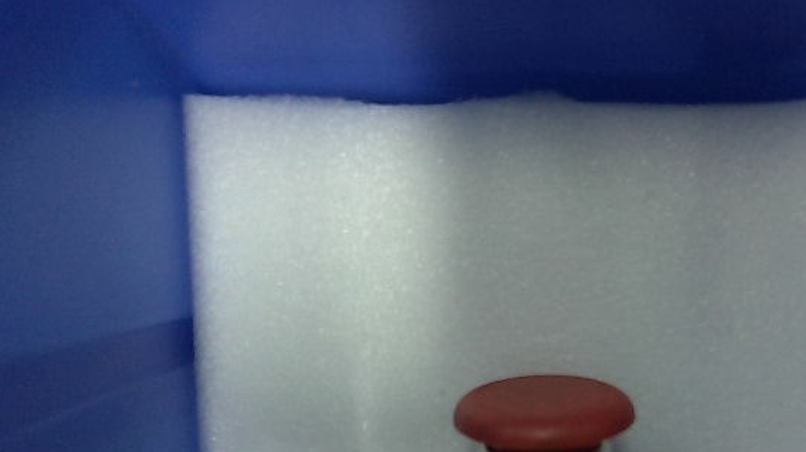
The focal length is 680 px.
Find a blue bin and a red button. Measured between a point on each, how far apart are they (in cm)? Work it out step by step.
Blue bin: at (100, 44), depth ≈ 13.6 cm
Red button: at (529, 418), depth ≈ 14.6 cm
Gap in the image plane ≈ 11.6 cm
Depth gap = 14.6 - 13.6 = 1.0 cm
Distance = √(gap in the image plane² + depth gap²) = √(11.6² + 1.0²) = 11.6 cm
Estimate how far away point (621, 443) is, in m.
0.18
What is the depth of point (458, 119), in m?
0.17
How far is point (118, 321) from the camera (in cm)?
14.9
